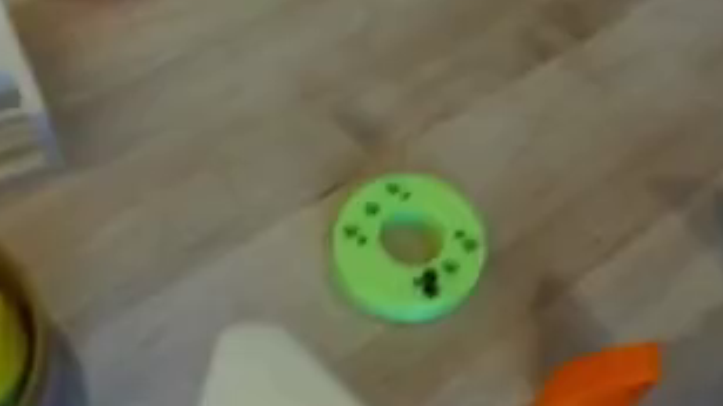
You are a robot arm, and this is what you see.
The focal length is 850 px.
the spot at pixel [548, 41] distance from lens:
62.7 centimetres
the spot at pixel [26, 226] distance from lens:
51.1 centimetres
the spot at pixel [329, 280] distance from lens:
50.3 centimetres
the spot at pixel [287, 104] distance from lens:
57.5 centimetres
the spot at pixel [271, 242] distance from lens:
51.4 centimetres
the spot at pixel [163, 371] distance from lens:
46.5 centimetres
